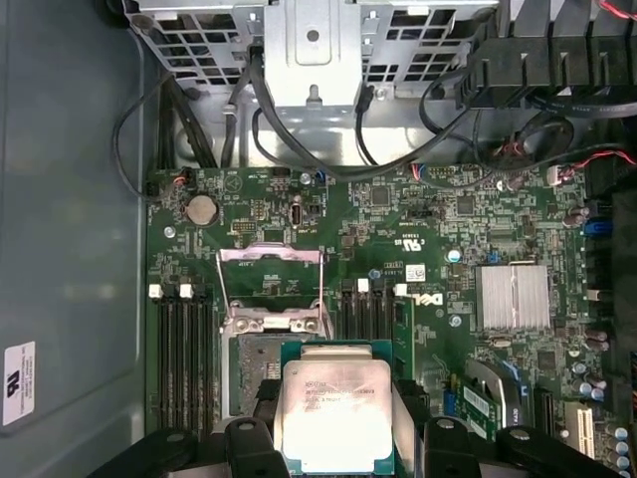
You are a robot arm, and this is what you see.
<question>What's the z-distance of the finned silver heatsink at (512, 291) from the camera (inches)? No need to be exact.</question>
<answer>10 inches</answer>
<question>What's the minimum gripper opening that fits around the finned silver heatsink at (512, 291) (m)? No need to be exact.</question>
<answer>0.05 metres</answer>
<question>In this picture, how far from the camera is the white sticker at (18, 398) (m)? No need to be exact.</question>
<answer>0.16 metres</answer>
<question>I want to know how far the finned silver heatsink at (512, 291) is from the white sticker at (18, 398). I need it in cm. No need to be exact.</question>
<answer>27 centimetres</answer>
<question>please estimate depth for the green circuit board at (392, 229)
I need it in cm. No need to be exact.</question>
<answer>27 centimetres</answer>
